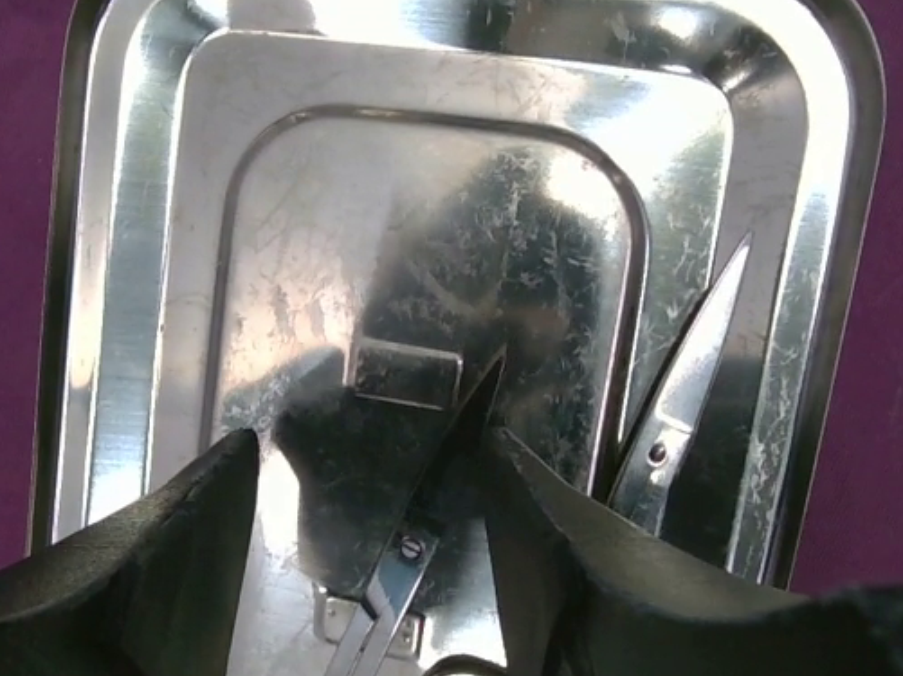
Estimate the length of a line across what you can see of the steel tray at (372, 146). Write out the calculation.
True size ~ 17.4 cm
Edge pixels: (48, 297), (836, 355)
Size in pixels = sqrt((836 - 48)**2 + (355 - 297)**2) = 790 px
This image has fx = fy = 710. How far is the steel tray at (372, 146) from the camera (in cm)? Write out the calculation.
Distance from the camera = focal length * true size / size in pixels = 710 * 17.4 / 790 = 15.6 cm
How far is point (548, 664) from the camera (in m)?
0.080
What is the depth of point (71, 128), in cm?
16.3
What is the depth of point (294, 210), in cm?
15.7
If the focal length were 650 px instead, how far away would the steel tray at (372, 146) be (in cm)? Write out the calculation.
Distance from the camera = focal length * true size / size in pixels = 650 * 17.4 / 790 = 14.3 cm
